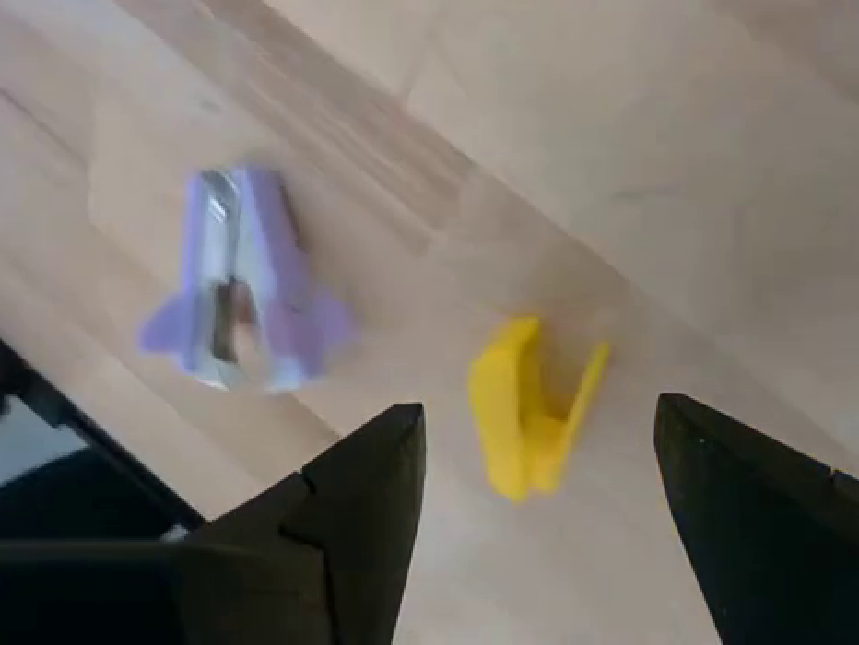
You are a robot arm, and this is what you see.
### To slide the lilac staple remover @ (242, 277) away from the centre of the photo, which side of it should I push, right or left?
Right

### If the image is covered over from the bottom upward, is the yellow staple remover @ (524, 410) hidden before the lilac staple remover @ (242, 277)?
Yes

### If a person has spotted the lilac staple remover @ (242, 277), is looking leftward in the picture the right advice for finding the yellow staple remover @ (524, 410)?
No

